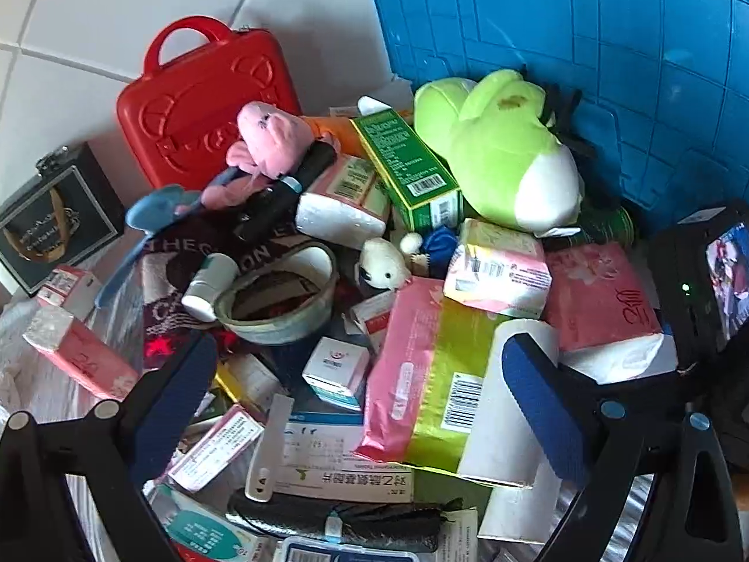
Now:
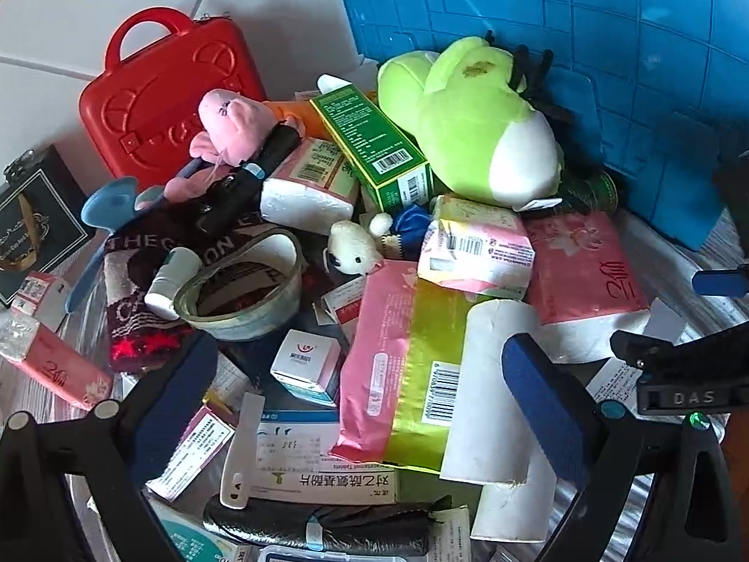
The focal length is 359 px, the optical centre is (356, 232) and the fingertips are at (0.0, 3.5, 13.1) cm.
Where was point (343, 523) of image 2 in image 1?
[361, 518]
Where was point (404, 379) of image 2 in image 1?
[427, 387]
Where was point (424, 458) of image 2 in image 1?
[442, 461]
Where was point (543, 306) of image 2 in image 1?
[565, 331]
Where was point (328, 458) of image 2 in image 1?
[351, 457]
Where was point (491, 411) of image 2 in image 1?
[508, 420]
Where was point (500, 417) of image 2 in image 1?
[515, 426]
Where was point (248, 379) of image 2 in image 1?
[279, 381]
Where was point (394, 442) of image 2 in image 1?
[414, 445]
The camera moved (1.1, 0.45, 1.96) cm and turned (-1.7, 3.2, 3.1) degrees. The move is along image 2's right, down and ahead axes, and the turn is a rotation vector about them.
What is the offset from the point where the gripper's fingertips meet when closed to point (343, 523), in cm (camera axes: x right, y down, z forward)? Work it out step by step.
In image 1: (361, 518)
Lens distortion: large, but it has little effect on this depth
Without the rotation = (361, 518) rotated by (1.7, -3.2, -3.1) degrees = (356, 501)
Shift in y = 501 − 523 = -22 px
Pixels from centre = 501 − 232 = 269 px
Depth = (focal length × move down − pixels from centre × move ahead) ÷ shift = (359 × 0.45 − 269 × 1.96) ÷ (-22) = (161.55 − 527.24) ÷ (-22) = -365.69 ÷ (-22) = 16.6 cm
Right of the camera ≈ -0.8 cm
Down from the camera ≈ 17.8 cm
From the fingertips = (right, down, depth) − fingertips = (-0.8, 17.8, 16.6) − (0.0, 3.5, 13.1) = (-0.8, 14.3, 3.5) cm
If I closed now, would that point be between the fingertips? no
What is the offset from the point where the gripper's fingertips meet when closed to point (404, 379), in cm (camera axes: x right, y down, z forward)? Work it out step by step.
In image 1: (427, 387)
Lens distortion: too large to triangulate
Estimated depth ≈ 20.0 cm
Right of the camera ≈ 2.9 cm
Down from the camera ≈ 8.7 cm
From the fingertips = (right, down, depth) − fingertips = (2.9, 8.7, 20.0) − (0.0, 3.5, 13.1) = (2.9, 5.2, 6.9) cm
If I closed now, would that point be between the fingertips? no
